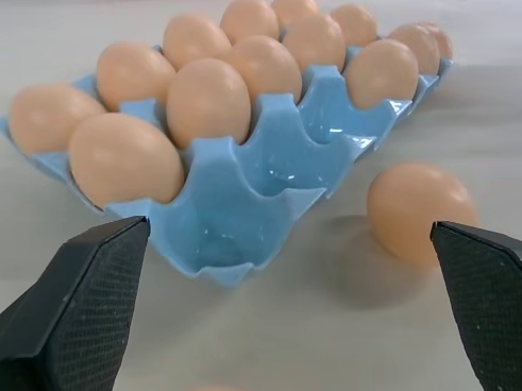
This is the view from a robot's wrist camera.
the egg located at column 121, row 159 span across: 1.5 inches.
viewer distance to the egg located at column 121, row 159: 5.8 inches.
